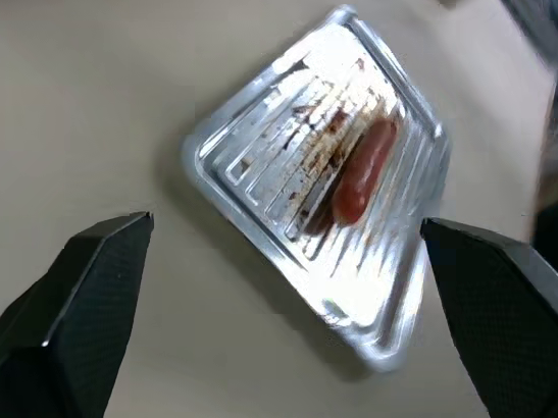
1. From the camera, how far is point (341, 210)?
(A) 13 inches
(B) 6 inches
(C) 19 inches
(D) 9 inches
D
2. What's farther from the viewpoint: point (267, 117) or point (284, 268)?
(A) point (284, 268)
(B) point (267, 117)
B
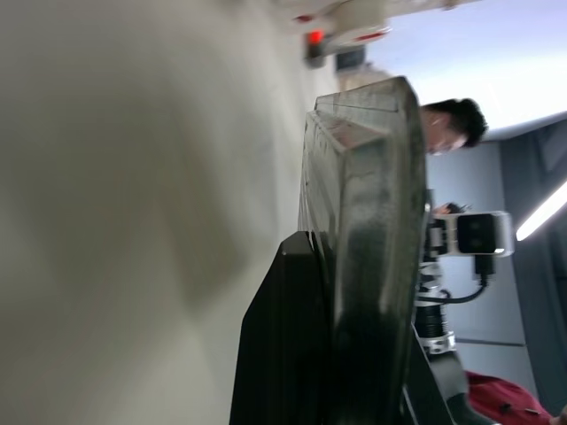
3. From the camera, how far is point (419, 196)? Measure in inches. No need to be exact.
2 inches
4. What's farther from the viewpoint: point (490, 270) or point (306, 289)?
(A) point (306, 289)
(B) point (490, 270)
B
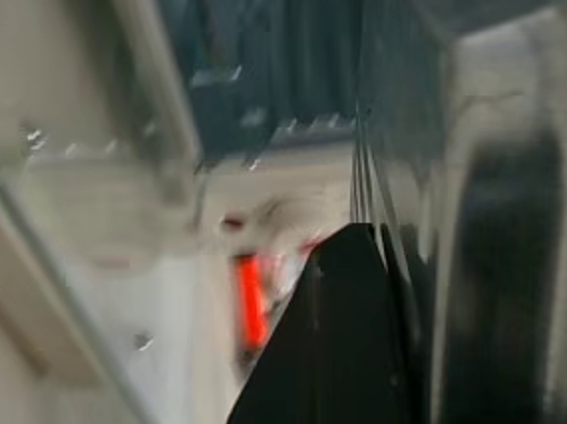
5. From the camera, how far is point (50, 339)?
(A) 17 inches
(B) 4 inches
(C) 7 inches
(D) 11 inches
D
6. What's farther from the viewpoint: point (394, 355) or point (189, 223)?
(A) point (189, 223)
(B) point (394, 355)
A
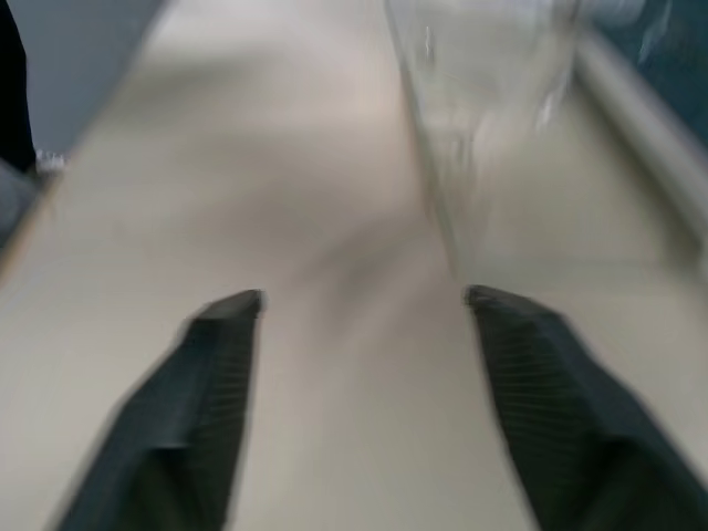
7. From the camera, how far is point (505, 429)?
(A) 23 inches
(B) 3 inches
(C) 12 inches
(D) 6 inches
B
8. What's farther from the viewpoint: point (233, 315) or point (424, 214)?
(A) point (424, 214)
(B) point (233, 315)
A
